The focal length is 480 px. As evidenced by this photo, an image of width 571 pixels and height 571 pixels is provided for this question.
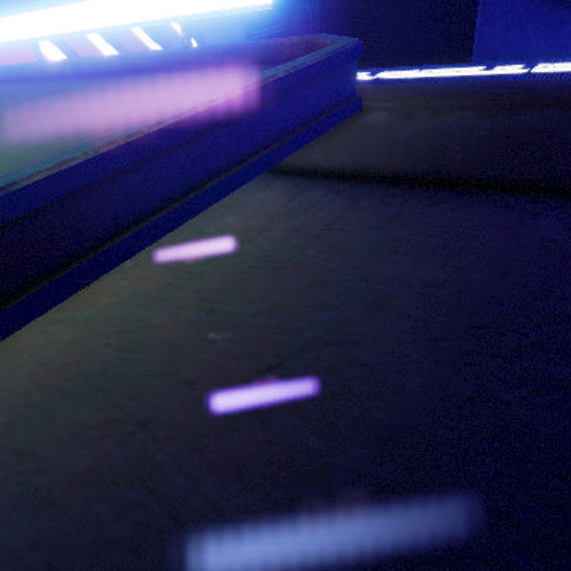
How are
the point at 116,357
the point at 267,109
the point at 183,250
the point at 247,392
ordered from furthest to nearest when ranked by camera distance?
the point at 183,250 → the point at 267,109 → the point at 116,357 → the point at 247,392

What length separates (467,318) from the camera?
1937mm

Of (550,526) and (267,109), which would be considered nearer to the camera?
(550,526)

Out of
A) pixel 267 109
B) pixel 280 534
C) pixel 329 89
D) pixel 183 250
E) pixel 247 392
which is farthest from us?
pixel 329 89

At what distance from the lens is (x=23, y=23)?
4.85 metres

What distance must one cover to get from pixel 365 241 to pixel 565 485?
1484 mm

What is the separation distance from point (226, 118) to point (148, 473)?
145cm

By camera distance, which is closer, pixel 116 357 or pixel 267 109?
pixel 116 357

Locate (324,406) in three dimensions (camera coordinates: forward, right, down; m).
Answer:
(1.58, 0.12, 0.40)

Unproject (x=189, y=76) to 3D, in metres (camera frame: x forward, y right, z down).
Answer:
(3.75, -0.77, -1.61)

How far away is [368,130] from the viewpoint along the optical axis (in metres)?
3.36

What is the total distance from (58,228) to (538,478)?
1549mm

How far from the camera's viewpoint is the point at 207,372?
176 cm

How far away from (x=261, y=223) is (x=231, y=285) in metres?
0.69

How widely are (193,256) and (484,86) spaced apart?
2334 millimetres

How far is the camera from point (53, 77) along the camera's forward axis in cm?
501

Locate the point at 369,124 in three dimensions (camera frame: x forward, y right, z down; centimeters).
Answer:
(336, 53, -106)

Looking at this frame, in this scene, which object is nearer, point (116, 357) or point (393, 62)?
point (116, 357)

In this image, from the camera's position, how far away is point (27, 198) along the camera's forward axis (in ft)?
4.36

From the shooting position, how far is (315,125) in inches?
109

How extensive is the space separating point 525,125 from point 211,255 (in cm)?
191

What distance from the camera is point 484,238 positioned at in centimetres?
248

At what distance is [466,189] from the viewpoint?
302 centimetres
